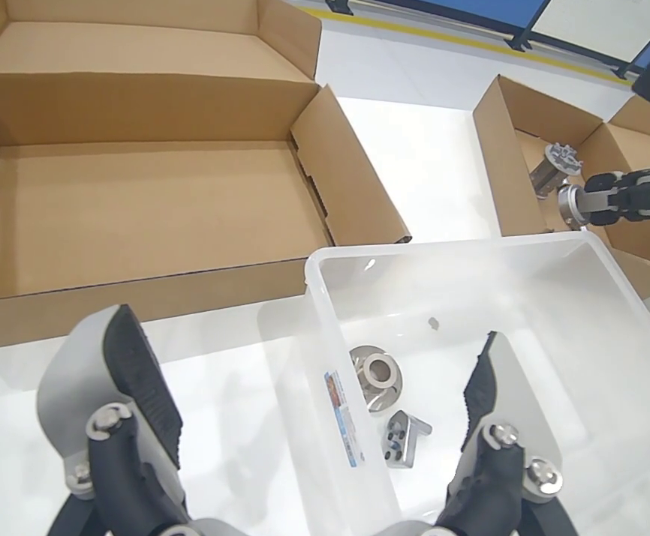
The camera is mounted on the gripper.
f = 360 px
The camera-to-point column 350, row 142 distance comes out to 358 mm.
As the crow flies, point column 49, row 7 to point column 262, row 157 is 298 mm.
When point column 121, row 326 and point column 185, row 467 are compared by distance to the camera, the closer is point column 121, row 326.
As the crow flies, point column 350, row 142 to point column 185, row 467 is 310 mm.
